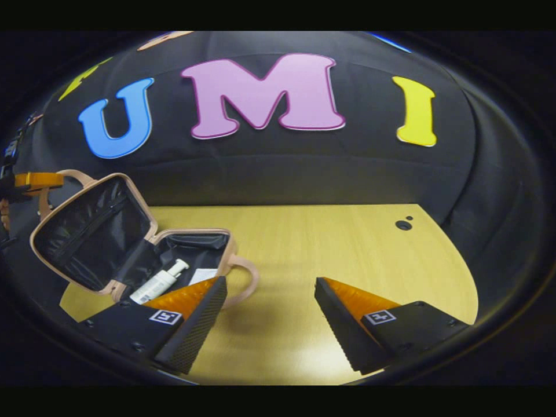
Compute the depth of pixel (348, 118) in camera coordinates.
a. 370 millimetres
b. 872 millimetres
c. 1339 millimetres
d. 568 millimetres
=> a. 370 millimetres
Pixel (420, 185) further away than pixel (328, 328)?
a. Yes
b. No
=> a. Yes
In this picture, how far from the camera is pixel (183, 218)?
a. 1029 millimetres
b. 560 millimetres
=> b. 560 millimetres
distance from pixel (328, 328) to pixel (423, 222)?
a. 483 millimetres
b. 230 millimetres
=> a. 483 millimetres
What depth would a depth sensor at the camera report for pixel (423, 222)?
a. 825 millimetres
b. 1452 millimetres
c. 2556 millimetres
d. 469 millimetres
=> d. 469 millimetres
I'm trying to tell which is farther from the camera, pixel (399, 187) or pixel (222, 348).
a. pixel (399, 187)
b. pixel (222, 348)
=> a. pixel (399, 187)
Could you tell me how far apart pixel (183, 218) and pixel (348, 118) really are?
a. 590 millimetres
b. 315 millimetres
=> a. 590 millimetres
